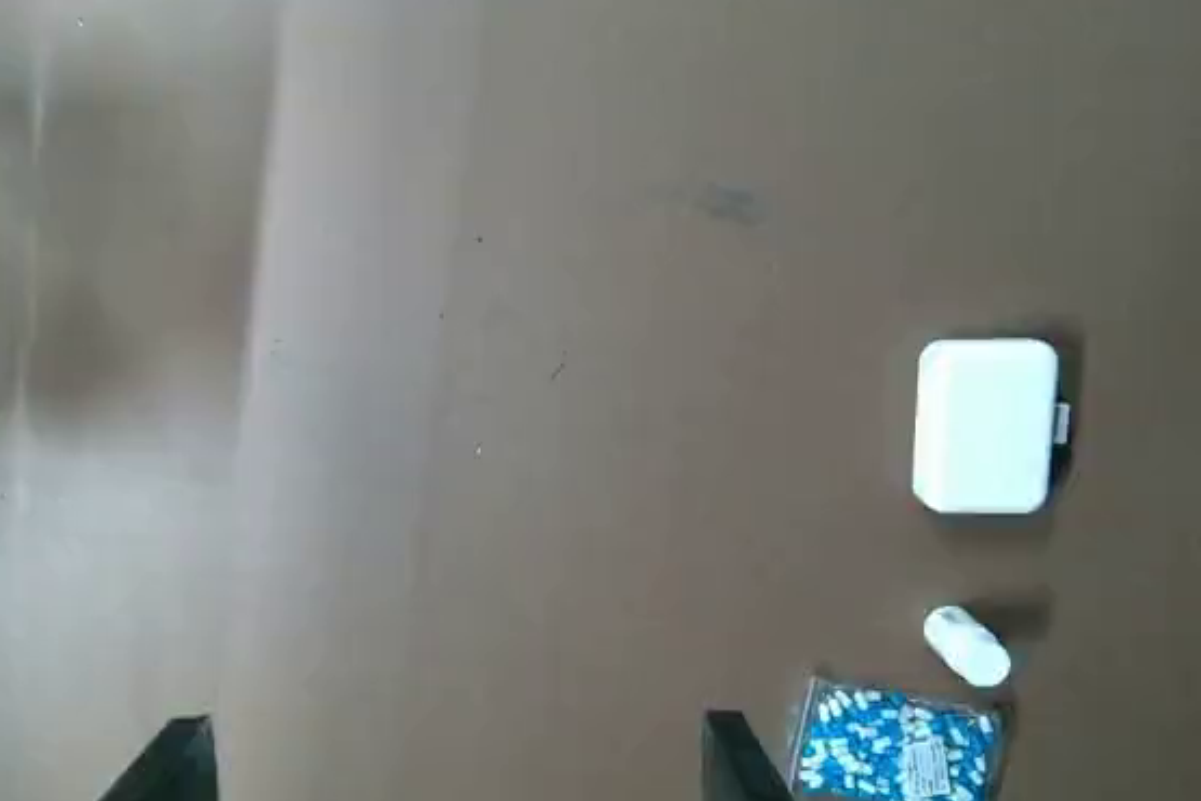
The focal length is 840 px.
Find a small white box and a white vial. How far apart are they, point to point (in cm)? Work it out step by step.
Small white box: at (987, 390), depth: about 50.8 cm
White vial: at (953, 631), depth: about 54.1 cm
Gap in the image plane: about 15.5 cm
Depth gap = 54.1 - 50.8 = 3.3 cm
Straight-line distance = sqrt(gap in the image plane^2 + depth gap^2) = sqrt(15.5^2 + 3.3^2) = 15.8 cm
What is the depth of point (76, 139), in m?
0.561
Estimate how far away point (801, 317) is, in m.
0.541
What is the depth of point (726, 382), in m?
0.552
